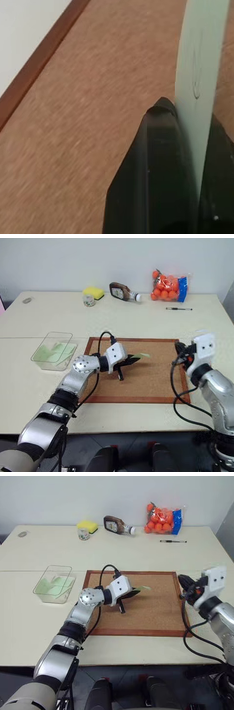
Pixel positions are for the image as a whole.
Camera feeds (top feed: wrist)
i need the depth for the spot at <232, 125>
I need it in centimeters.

Approx. 15 cm.

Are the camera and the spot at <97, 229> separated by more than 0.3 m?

No.

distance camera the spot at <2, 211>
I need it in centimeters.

Approx. 18 cm.

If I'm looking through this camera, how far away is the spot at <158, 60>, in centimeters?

Approx. 20 cm.

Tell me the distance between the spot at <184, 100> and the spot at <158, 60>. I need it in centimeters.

Approx. 11 cm.

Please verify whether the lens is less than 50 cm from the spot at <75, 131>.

Yes.

